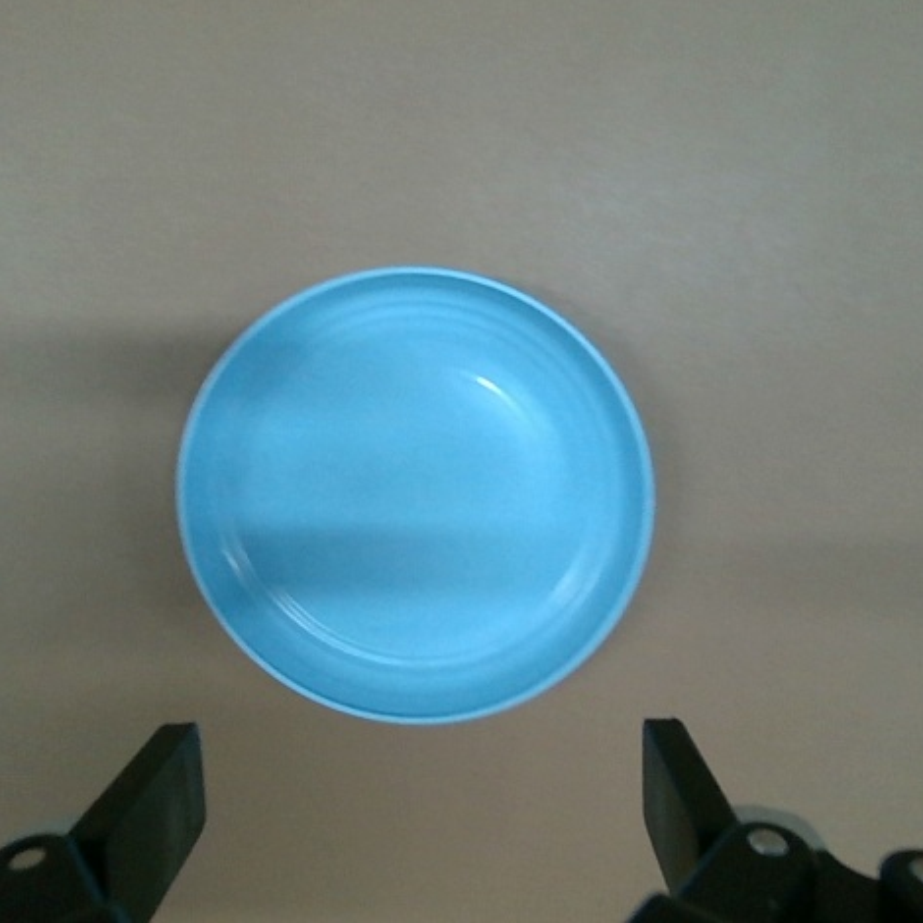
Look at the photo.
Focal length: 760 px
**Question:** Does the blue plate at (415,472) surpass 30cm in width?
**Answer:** No.

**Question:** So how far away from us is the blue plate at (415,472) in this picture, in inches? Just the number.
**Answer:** 13.0

